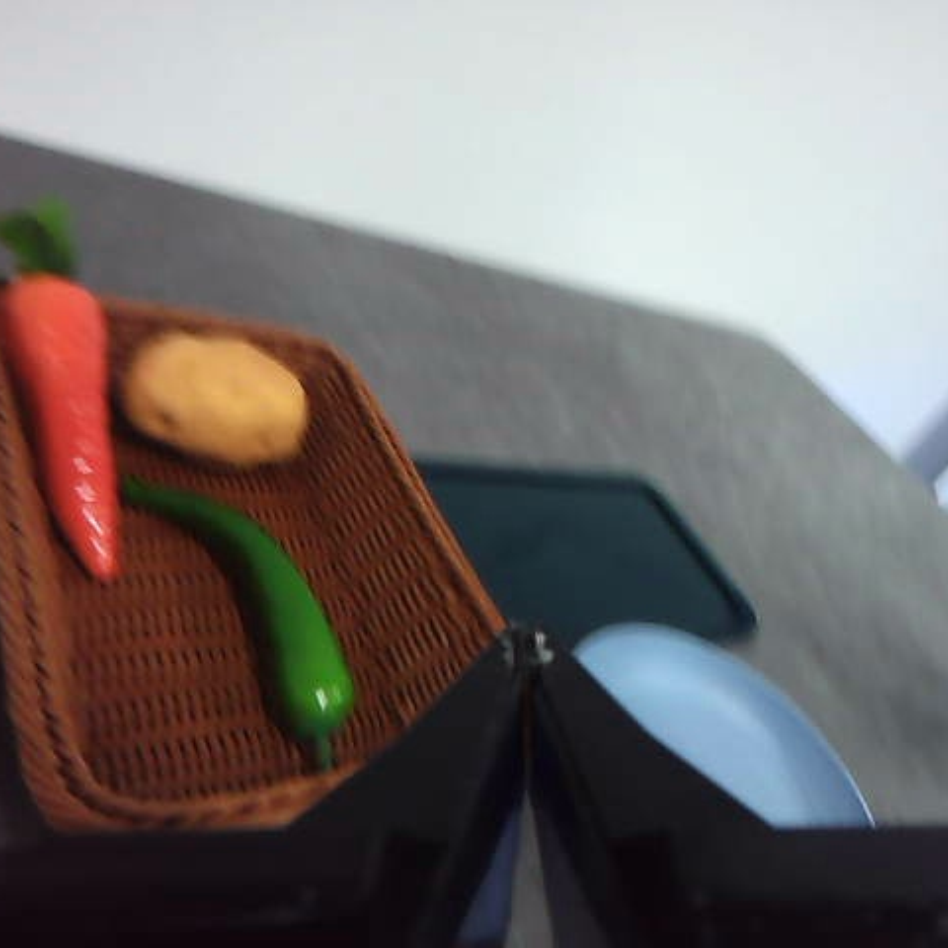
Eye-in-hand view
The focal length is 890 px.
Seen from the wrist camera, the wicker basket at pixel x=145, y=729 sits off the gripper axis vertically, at 13.8 cm down.
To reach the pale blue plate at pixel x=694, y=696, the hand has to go right.
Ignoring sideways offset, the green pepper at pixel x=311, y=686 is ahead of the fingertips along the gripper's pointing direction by 18.9 cm.
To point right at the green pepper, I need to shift 8.5 cm left and 13.1 cm down.
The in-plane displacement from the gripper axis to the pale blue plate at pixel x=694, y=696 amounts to 9.9 cm right and 23.6 cm down.
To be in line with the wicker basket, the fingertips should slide 14.4 cm left.
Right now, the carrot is 35.4 cm from the gripper tips.
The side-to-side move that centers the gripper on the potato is 15.5 cm left.
